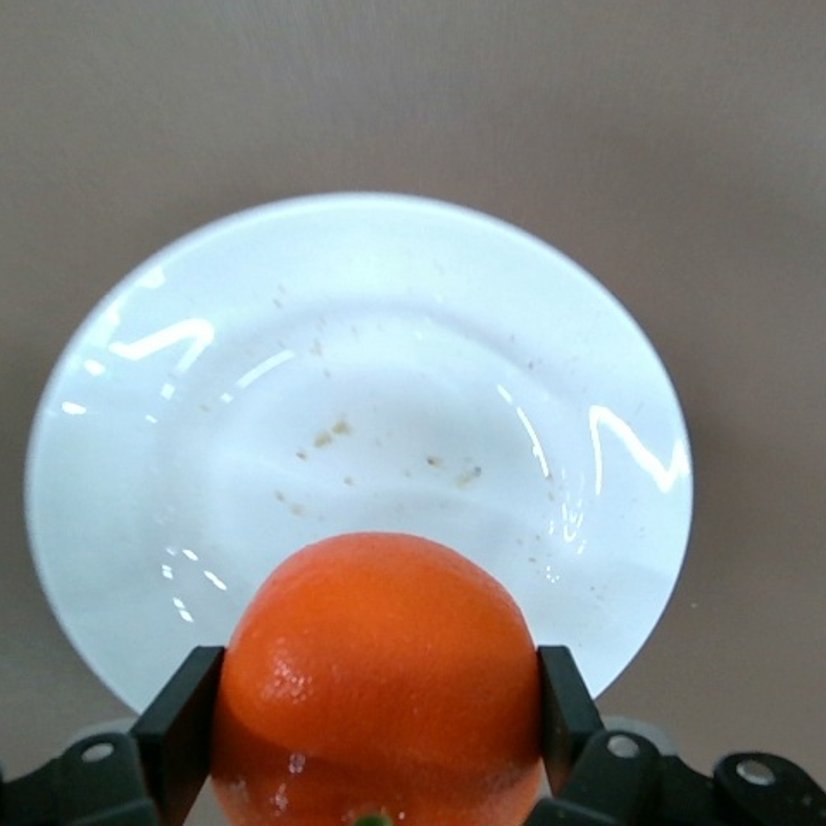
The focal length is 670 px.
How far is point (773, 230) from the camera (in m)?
0.240
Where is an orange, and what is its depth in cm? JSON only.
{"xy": [380, 688], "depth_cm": 12.2}
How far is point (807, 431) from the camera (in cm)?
26.7
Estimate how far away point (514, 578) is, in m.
0.275
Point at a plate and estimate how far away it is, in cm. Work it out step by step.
Location: (331, 364)
Edges: (28, 458), (684, 435)
Apparent span = √((684 - 28)² + (458 - 435)²) = 656 px
Real span ≈ 21.9 cm
Depth = focal length × real span / apparent span = 670 × 21.9 / 656 = 22.4 cm
